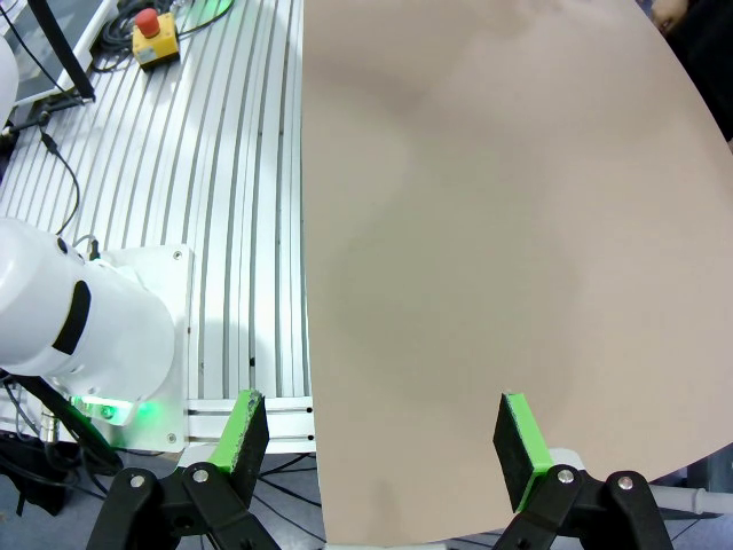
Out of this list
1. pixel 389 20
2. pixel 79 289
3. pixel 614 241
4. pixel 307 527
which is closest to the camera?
pixel 79 289

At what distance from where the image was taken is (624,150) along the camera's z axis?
0.382 meters

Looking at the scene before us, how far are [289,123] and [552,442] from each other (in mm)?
501

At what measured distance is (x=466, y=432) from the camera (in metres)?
0.287

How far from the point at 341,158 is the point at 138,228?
1.026 feet

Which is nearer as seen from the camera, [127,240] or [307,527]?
[127,240]

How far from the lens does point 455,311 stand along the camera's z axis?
1.038 ft

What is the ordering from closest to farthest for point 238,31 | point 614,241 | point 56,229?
point 614,241, point 56,229, point 238,31

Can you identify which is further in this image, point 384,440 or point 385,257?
point 385,257

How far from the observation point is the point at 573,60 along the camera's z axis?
1.401ft

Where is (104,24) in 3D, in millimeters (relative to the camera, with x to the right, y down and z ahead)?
(-542, -534, 603)

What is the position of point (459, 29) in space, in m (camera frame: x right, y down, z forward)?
(0.112, -0.310, 0.429)

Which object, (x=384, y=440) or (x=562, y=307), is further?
(x=562, y=307)

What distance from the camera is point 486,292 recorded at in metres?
0.322

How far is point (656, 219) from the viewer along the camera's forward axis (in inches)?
13.99

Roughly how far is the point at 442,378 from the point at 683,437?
0.250 metres

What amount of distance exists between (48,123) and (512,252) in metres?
0.777

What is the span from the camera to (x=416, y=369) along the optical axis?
0.987 ft

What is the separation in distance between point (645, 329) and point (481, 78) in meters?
0.307

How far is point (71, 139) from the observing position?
1.756ft

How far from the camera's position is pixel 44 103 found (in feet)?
1.644

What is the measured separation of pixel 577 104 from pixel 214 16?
0.650 m

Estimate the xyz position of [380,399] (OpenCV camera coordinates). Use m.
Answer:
(0.009, 0.084, 0.293)
